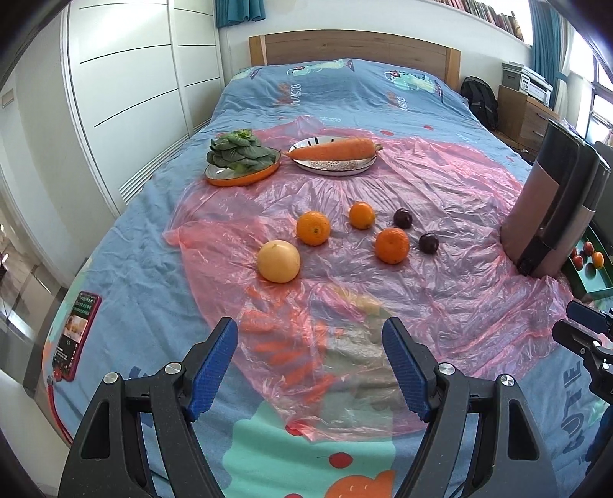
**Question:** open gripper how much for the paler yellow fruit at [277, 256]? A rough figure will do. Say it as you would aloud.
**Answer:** five centimetres

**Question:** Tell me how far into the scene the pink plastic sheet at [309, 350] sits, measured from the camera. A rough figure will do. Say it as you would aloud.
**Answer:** twenty-one centimetres

